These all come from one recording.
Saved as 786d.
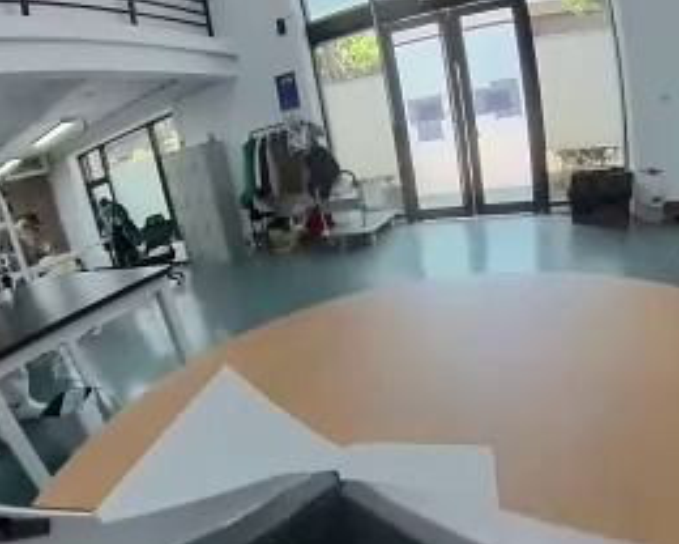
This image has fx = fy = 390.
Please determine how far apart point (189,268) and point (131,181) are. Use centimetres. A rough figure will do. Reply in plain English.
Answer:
Going straight from point (189,268) to point (131,181) covers 244cm.
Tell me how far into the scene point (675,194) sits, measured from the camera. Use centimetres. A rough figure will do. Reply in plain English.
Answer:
Looking through the camera, point (675,194) is about 298cm away.
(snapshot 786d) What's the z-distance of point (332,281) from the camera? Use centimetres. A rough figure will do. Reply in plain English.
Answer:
The camera sees point (332,281) at a depth of 320cm.
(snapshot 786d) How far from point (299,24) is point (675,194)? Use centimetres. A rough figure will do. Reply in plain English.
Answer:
In the real scene, point (675,194) and point (299,24) are separated by 421cm, point to point.
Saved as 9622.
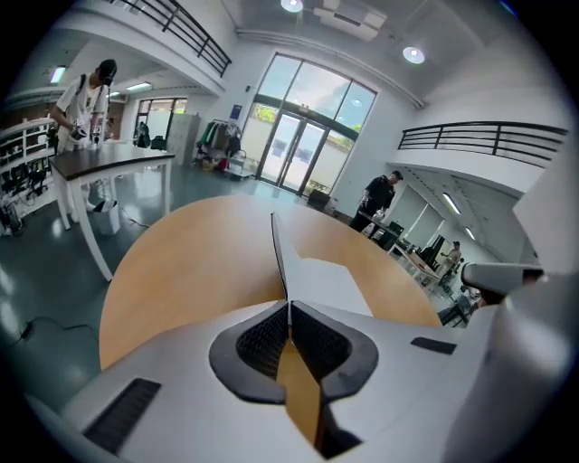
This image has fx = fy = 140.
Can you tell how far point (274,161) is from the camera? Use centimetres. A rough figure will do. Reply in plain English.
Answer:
The distance from the camera to point (274,161) is 376cm.
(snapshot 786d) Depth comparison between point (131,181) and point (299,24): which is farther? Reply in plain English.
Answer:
Measured from the camera, the farther of point (131,181) and point (299,24) is point (131,181).
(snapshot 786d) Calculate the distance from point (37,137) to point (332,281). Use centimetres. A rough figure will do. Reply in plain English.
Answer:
Straight-line distance, point (37,137) to point (332,281): 435cm.
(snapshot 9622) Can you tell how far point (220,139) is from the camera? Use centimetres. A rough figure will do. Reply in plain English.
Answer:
From the lens, point (220,139) is about 303cm away.
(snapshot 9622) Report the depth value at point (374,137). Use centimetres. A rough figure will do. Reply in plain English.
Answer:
The camera's distance to point (374,137) comes out to 294cm.
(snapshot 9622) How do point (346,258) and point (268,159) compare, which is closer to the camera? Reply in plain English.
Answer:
Of point (346,258) and point (268,159), the one in front from the camera's view is point (346,258).
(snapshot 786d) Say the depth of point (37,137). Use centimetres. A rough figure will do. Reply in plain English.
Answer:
Point (37,137) has a depth from the camera of 424cm.
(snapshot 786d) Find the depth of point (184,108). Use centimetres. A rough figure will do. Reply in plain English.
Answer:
In camera coordinates, point (184,108) has a depth of 499cm.
